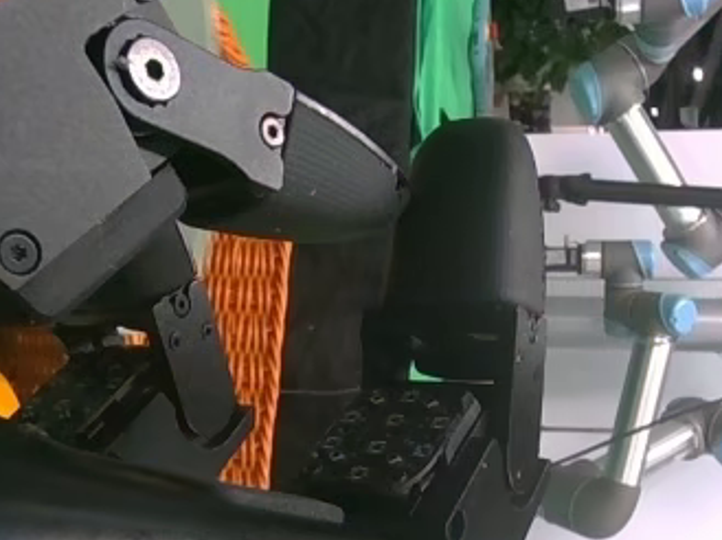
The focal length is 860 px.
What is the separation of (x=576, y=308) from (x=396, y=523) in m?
1.71

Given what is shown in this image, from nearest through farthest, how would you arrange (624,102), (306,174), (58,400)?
1. (306,174)
2. (58,400)
3. (624,102)

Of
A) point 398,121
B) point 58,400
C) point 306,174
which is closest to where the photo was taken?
point 306,174

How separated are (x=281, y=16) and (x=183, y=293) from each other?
3.137 feet

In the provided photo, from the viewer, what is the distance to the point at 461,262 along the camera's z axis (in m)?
0.14

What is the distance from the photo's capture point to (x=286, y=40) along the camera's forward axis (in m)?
1.06

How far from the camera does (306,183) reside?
12.5 centimetres

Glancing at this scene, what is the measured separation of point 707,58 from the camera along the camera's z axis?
5.52 meters

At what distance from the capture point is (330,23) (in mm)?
1058

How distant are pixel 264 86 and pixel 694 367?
1.86m

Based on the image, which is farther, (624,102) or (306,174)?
(624,102)

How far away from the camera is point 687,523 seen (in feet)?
6.27

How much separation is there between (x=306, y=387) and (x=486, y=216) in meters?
0.85

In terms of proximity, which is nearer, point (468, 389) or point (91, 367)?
point (468, 389)

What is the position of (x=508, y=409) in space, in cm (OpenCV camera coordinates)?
(2.2, 2.1, 12.8)

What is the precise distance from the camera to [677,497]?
1929mm

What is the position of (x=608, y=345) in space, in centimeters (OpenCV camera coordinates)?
(53.3, 16.3, 180.4)

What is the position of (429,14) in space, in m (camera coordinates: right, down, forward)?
(0.085, -0.313, 1.082)

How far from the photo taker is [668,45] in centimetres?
140.8

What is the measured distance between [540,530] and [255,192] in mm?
2026

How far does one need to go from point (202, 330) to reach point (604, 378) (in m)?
1.95

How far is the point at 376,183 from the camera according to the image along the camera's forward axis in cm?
13.7

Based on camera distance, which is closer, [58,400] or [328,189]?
[328,189]
